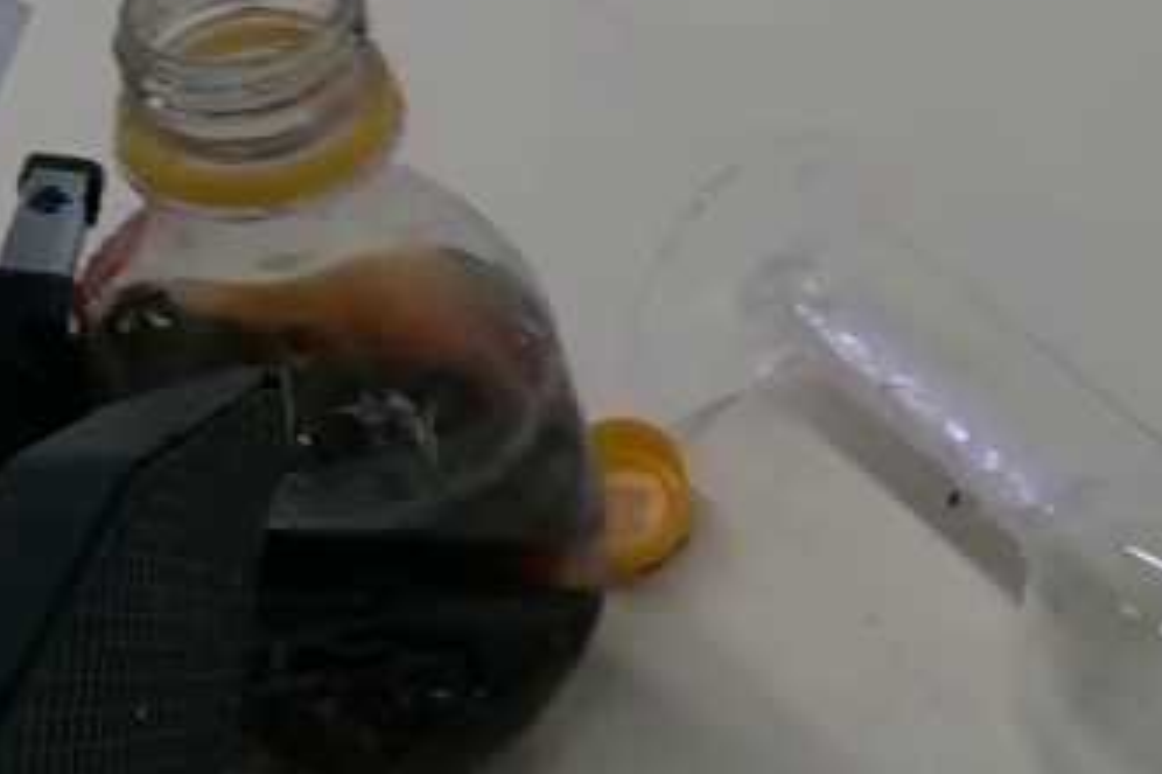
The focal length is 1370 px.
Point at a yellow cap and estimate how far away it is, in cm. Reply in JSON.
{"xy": [645, 478], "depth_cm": 27.6}
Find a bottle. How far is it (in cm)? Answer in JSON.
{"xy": [365, 695], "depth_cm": 20.9}
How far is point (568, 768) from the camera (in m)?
0.245
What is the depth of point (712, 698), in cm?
25.5
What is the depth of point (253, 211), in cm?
16.1
